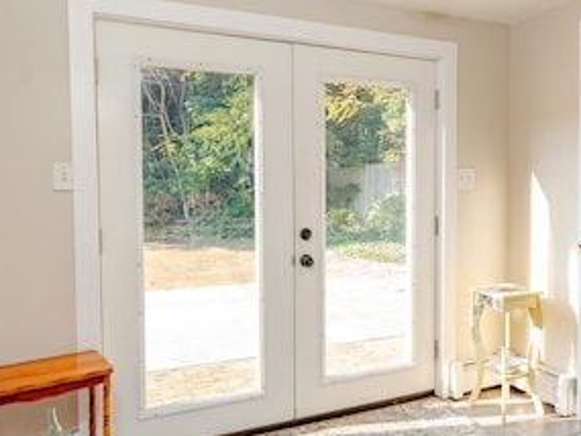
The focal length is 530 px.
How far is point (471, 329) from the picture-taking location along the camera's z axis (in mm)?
3004

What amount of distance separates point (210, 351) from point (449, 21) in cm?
226

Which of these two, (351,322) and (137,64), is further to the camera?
(351,322)

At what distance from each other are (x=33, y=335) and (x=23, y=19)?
132cm

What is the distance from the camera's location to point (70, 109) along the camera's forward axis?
2.42 metres

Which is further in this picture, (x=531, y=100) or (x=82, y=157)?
(x=531, y=100)

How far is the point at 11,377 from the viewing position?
6.97 feet

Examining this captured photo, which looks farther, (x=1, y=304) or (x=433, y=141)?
(x=433, y=141)

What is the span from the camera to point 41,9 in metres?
2.37

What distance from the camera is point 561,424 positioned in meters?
2.68

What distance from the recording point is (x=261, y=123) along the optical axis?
2.71m

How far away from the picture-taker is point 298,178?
2783 millimetres

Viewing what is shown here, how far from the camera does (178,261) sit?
2.66 m

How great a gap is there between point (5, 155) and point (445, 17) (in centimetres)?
234

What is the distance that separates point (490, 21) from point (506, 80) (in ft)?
1.23

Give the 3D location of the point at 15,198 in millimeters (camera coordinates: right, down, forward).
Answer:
(-1109, -84, 2373)

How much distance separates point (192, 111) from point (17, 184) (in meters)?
0.80

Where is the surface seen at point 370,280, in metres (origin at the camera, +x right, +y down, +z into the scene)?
(0.48, 0.35, 3.00)

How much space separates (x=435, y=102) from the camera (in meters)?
3.02

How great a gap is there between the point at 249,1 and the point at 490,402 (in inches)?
102

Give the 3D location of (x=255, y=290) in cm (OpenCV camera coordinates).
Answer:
(-15, 37, 277)
